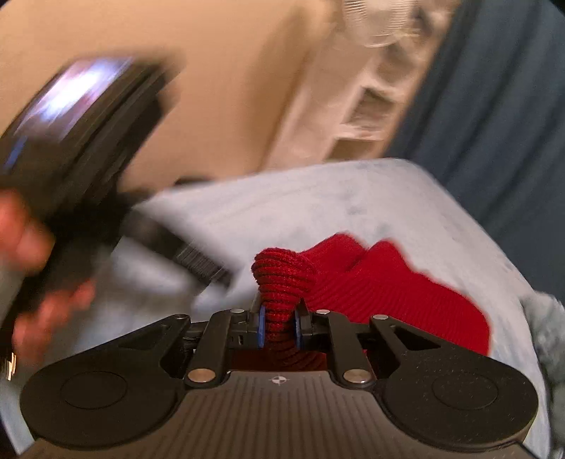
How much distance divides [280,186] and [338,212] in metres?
0.117

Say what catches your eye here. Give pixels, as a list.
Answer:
- red knit garment (381, 290)

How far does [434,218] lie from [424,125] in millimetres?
639

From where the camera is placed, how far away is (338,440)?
0.037 meters

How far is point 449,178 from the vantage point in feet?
3.619

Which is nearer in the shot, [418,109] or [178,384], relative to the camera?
[178,384]

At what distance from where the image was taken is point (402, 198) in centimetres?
74.3

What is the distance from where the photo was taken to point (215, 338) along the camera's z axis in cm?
7.6

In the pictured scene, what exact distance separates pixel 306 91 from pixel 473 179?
2.955ft

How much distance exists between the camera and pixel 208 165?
3.203ft

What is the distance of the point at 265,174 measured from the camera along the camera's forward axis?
48.3 centimetres

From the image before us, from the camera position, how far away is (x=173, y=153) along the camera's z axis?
81.5 centimetres

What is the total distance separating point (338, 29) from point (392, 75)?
0.643m

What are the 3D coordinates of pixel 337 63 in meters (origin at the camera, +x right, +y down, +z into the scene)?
(0.208, -0.645, 0.810)

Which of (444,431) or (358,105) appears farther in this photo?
(358,105)

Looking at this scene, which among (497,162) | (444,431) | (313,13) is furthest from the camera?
(497,162)

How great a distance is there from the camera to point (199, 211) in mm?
341

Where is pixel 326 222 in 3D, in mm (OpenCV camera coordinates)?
(77, -25, 443)
